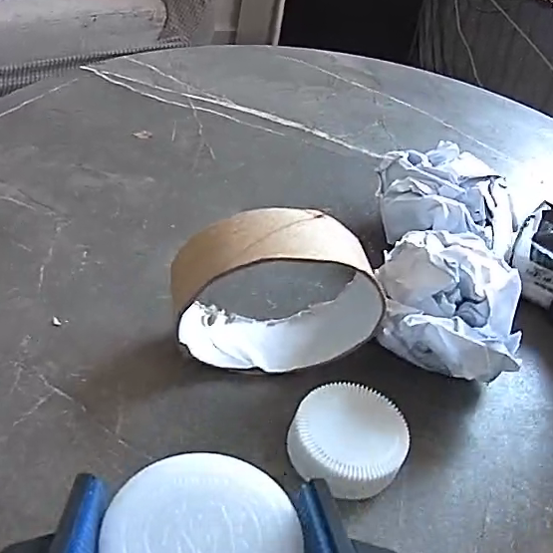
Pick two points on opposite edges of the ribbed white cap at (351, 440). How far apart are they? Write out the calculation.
True size ≈ 3.0 cm
Opposite edges: (297, 407), (399, 471)
Size in the image = √((399 - 297)² + (471 - 407)²) = 120 px
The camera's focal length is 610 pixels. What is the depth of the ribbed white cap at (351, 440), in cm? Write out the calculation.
Distance = focal length × true size / size in the image = 610 × 3.0 / 120 = 15.2 cm
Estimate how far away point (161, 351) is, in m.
0.175
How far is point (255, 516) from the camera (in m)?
0.109
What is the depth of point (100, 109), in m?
0.279
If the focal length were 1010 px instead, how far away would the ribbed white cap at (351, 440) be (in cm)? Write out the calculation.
Distance = focal length × true size / size in the image = 1010 × 3.0 / 120 = 25.2 cm
